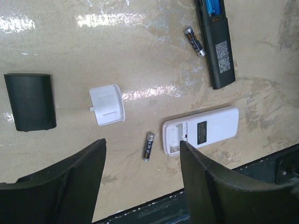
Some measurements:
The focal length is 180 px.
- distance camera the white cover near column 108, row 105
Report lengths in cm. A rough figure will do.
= 22
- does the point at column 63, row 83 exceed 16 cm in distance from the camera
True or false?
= true
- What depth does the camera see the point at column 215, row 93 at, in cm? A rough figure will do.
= 28
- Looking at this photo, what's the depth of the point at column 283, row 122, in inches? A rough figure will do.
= 15
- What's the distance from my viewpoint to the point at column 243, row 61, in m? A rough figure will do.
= 0.28
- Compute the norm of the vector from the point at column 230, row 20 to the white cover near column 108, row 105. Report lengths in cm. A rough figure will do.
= 21
